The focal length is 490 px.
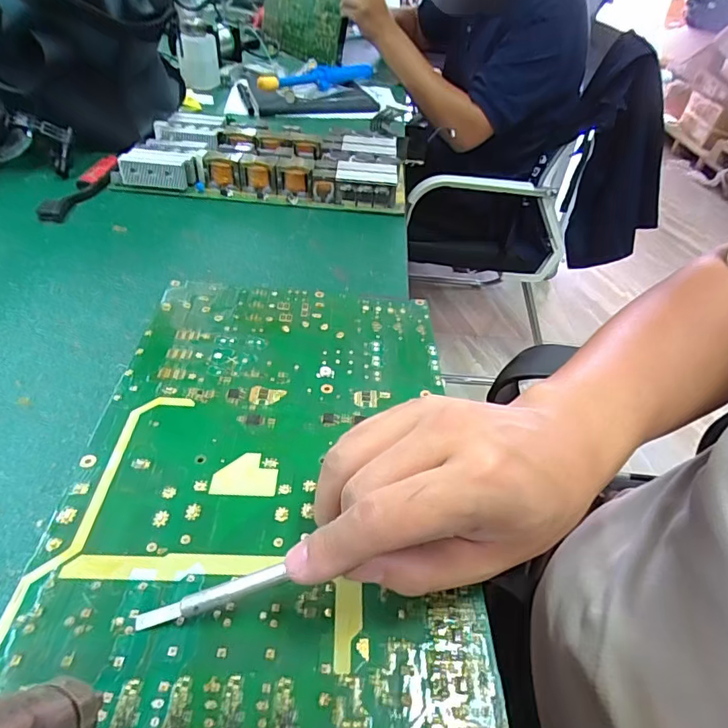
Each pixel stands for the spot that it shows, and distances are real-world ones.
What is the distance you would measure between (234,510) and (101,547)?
5.8 cm

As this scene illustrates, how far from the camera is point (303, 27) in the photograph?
1.062 m

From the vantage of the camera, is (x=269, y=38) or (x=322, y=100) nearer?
(x=322, y=100)

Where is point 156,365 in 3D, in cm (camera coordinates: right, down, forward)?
(-12.8, 0.1, 30.1)

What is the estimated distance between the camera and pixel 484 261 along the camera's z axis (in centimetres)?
125.0

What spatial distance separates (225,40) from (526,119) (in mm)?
620

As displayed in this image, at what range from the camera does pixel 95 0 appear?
1.959ft

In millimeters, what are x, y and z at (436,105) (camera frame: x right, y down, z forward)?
(148, -525, 990)

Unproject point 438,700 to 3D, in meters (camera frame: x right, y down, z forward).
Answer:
(0.028, 0.127, 0.184)

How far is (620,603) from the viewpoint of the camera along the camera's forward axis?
0.302 meters

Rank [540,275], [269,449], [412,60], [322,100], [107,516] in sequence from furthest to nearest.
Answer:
[540,275] → [412,60] → [322,100] → [269,449] → [107,516]

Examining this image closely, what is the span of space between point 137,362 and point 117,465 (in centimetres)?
7.6

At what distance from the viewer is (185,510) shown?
233 millimetres

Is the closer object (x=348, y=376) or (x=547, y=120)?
(x=348, y=376)

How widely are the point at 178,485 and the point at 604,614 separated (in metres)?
0.266

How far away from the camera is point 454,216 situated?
117.1 centimetres

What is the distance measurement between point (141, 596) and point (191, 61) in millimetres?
878

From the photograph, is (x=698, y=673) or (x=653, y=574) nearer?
(x=698, y=673)

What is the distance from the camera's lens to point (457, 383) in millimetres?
1444

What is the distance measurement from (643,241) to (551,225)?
3.653 feet

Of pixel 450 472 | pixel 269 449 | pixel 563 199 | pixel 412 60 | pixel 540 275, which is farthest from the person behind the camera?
pixel 563 199

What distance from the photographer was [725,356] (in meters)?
0.286

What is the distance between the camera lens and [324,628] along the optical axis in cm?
20.0
